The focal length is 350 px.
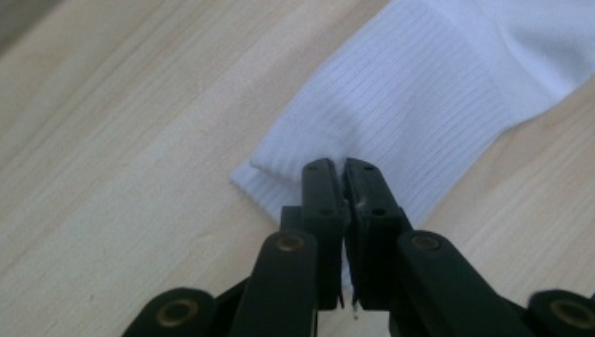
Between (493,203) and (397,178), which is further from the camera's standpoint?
(493,203)

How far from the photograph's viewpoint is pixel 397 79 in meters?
0.131

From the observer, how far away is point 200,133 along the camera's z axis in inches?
5.71

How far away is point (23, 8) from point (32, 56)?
2.0 cm

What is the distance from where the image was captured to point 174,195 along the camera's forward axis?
0.469 ft

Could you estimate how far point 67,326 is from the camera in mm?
137

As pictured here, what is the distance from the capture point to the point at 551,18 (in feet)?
0.495

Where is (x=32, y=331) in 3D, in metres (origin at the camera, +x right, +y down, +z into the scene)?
(-0.102, 0.063, 0.135)

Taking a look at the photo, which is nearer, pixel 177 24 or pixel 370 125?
pixel 370 125

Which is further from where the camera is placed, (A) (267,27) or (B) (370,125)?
(A) (267,27)

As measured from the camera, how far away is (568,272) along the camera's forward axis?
0.158 meters

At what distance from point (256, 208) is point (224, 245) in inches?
0.78

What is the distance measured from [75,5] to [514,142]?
7.88 inches

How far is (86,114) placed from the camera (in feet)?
0.463

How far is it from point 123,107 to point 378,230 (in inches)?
4.68

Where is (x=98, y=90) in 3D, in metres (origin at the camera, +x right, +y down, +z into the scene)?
(-0.081, -0.032, 0.142)

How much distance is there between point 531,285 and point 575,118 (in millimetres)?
81

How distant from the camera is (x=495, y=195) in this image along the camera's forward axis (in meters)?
0.156

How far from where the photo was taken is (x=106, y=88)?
14.2 centimetres

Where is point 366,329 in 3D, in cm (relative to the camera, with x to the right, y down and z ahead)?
(3.0, 7.0, 14.9)

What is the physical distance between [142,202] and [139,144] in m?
0.023
